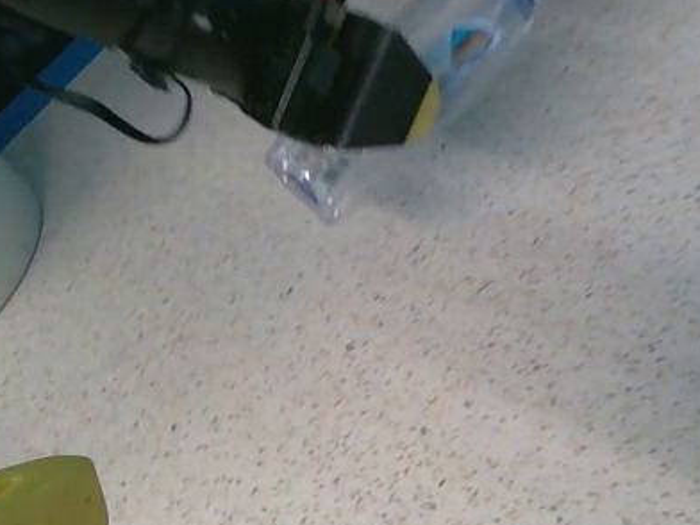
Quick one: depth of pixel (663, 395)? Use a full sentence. From where the picture was taken, pixel (663, 395) is about 324 mm away.
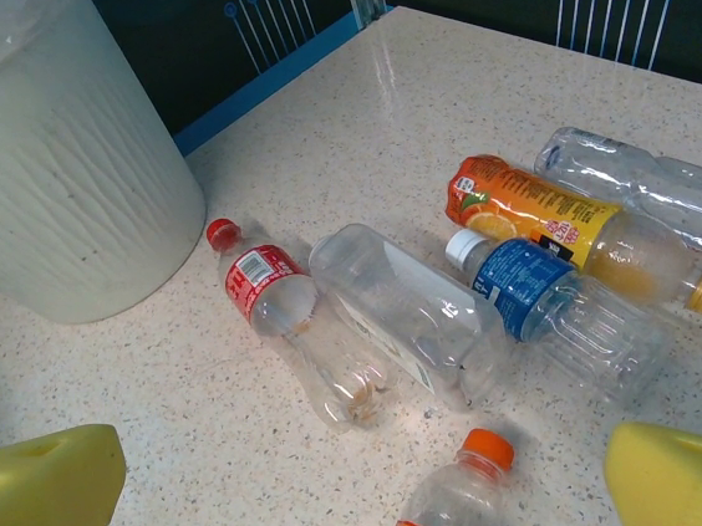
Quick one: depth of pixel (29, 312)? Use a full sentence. From where the picture was taken, pixel (29, 312) is about 517 mm away.
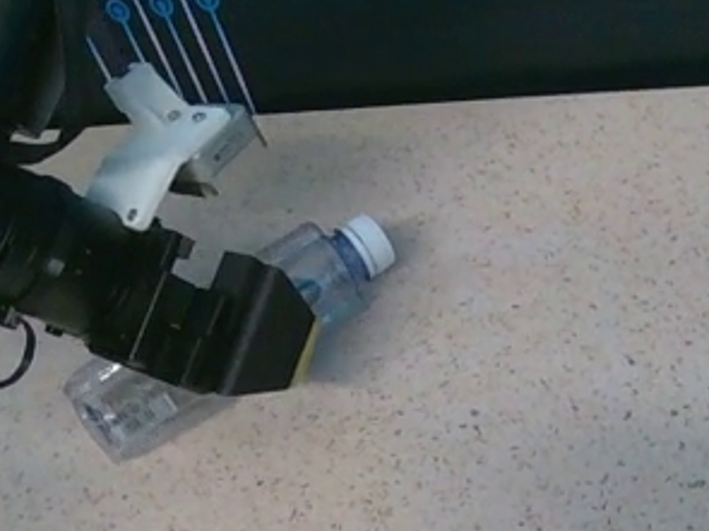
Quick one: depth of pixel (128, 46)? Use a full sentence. From where the picture was taken, pixel (128, 46) is about 711 mm away.
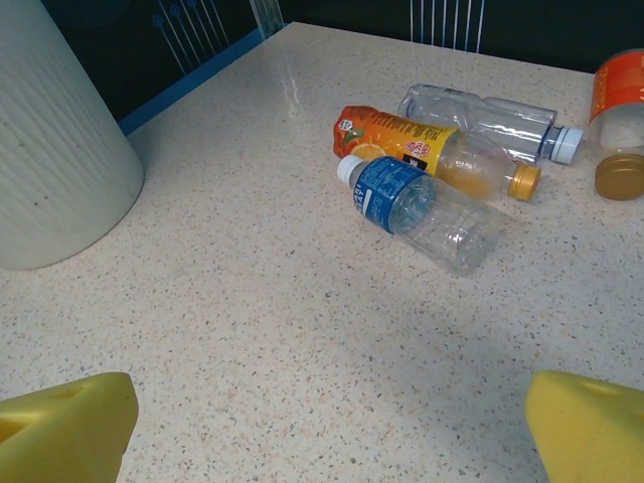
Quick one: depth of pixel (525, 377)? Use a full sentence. From where the picture was taken, pixel (525, 377) is about 279 mm away.
